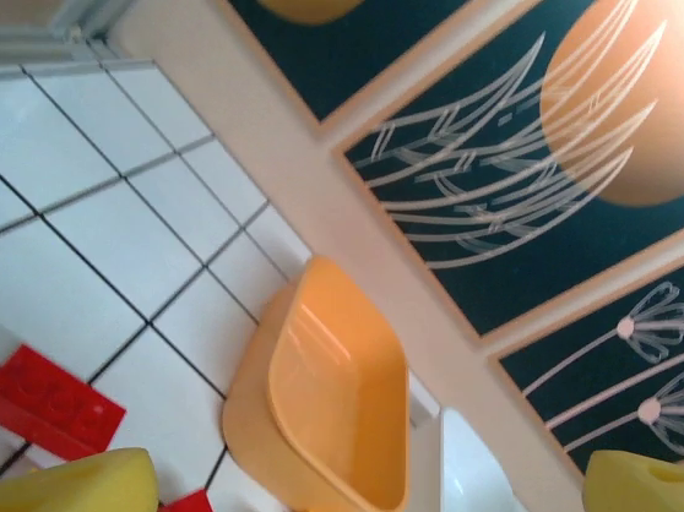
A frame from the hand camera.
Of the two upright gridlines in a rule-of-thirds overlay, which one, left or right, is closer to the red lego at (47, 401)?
left
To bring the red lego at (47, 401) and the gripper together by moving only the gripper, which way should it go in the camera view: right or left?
left
